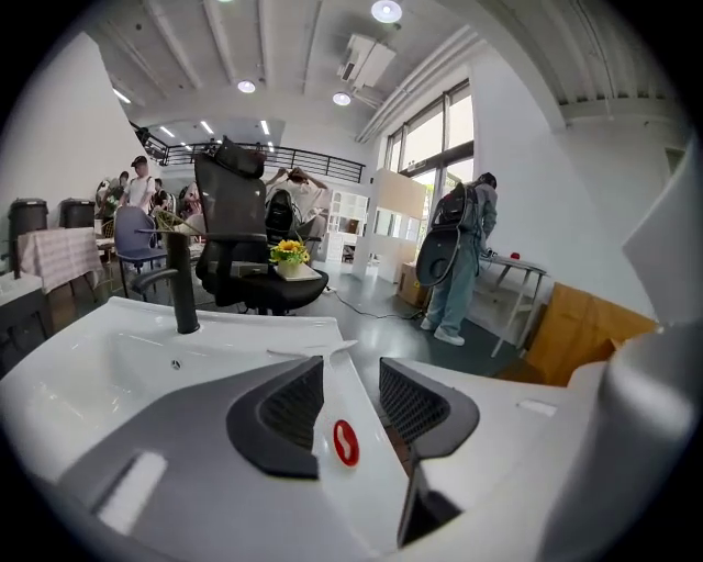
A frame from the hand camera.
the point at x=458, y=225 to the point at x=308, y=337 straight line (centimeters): 118.2
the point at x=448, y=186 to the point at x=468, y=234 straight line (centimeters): 245.2
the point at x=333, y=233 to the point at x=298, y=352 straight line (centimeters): 400.4
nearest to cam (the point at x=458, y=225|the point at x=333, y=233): point at x=458, y=225
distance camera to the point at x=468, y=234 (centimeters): 102.0
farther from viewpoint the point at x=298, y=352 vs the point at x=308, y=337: point at x=308, y=337
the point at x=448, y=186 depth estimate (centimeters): 268.3
